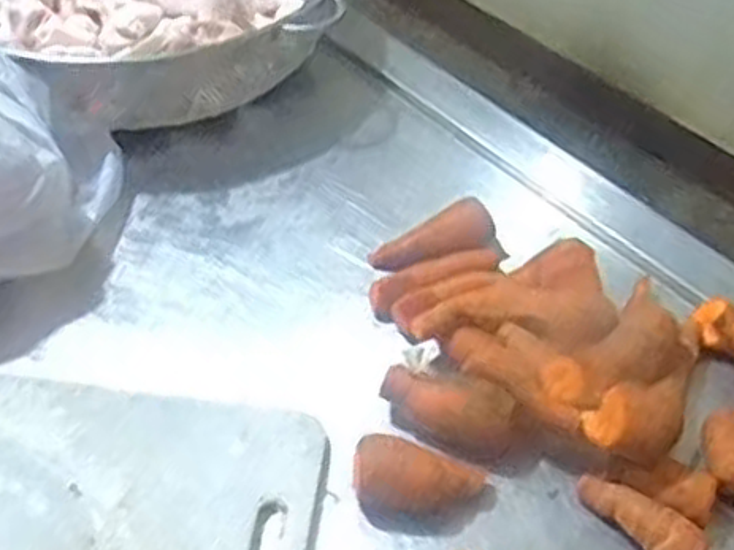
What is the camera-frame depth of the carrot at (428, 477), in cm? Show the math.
Opposite edges: (352, 476), (489, 485)
True size across the line of sight ≈ 9.0 cm
Apparent size = sqrt((489 - 352)^2 + (485 - 476)^2) = 137 px
Focal length ≈ 1020 px
Distance from the camera = focal length * true size / apparent size = 1020 * 9.0 / 137 = 67.0 cm
